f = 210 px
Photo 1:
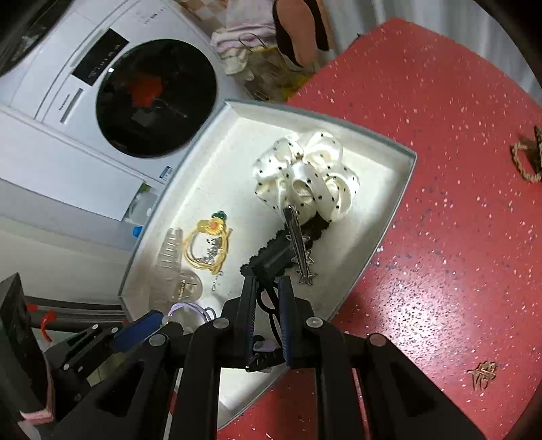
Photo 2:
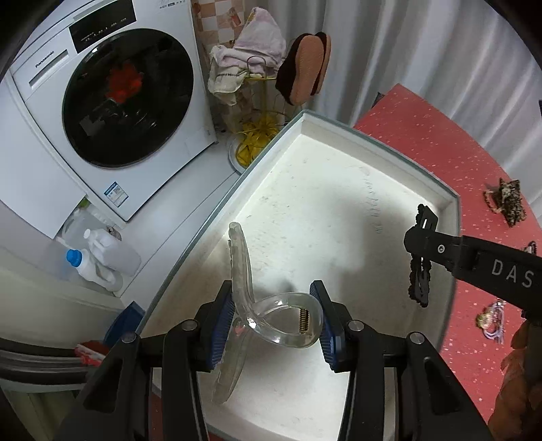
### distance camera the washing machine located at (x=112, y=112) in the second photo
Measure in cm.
41.7

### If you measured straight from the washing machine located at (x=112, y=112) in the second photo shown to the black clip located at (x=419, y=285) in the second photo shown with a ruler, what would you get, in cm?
78.3

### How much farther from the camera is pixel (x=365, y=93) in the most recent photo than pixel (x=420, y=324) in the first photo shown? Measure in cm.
48.3

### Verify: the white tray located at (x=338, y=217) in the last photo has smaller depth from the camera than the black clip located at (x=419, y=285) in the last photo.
No.

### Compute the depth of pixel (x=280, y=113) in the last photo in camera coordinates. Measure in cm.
90.7

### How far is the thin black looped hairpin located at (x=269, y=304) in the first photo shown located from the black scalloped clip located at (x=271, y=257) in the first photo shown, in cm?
4.0

